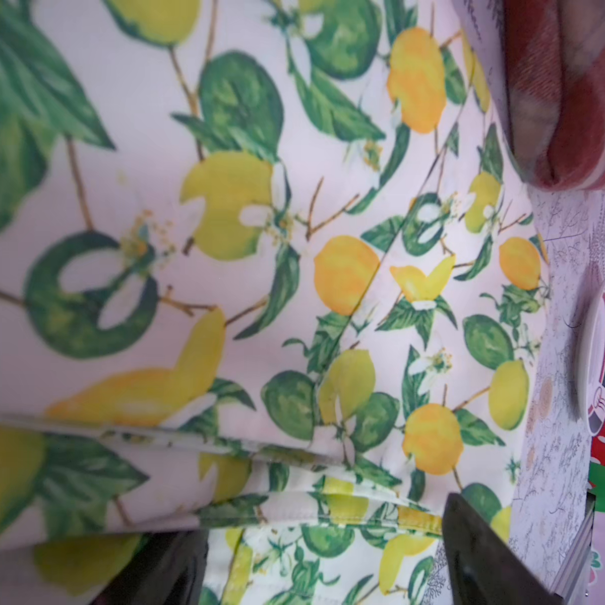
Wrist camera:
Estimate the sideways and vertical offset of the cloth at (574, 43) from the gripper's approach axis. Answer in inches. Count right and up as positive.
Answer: [5.6, 5.2]
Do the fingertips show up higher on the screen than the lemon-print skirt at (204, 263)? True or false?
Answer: False.
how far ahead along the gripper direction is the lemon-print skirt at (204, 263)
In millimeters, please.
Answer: 9
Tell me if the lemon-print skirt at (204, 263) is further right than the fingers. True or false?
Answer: False.
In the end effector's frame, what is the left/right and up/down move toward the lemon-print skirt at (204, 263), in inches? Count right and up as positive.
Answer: [-1.0, 2.5]
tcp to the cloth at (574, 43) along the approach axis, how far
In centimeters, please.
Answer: 17.1
